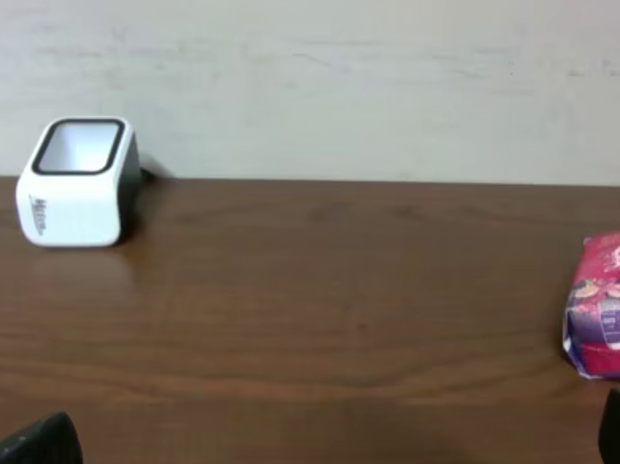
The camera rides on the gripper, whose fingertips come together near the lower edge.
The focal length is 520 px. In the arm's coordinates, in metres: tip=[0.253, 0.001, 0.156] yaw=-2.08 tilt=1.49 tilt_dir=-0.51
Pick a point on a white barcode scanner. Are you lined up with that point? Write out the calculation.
White barcode scanner: pixel (78, 186)
Spot straight below the gripper: below the picture
Offset right in the picture ≈ -0.211 m
Offset up in the picture ≈ 0.343 m
Picture right, in the arm's axes = (cos(yaw), sin(yaw)) = (cos(-2.08), sin(-2.08)) = (-0.487, -0.873)
Picture up, in the arm's axes = (-sin(yaw), cos(yaw)) = (0.873, -0.487)
Move = offset right × picture right + offset up × picture up = -0.211 × (-0.487, -0.873) + 0.343 × (0.873, -0.487) = (0.402, 0.017) m
New position = tip + move = (0.253, 0.001) + (0.402, 0.017) = (0.655, 0.018) m
Distance to move = √(0.402² + 0.017²) = 0.402 m
Lined up (within 0.02 m)? 0.402 ≥ 0.02, so no
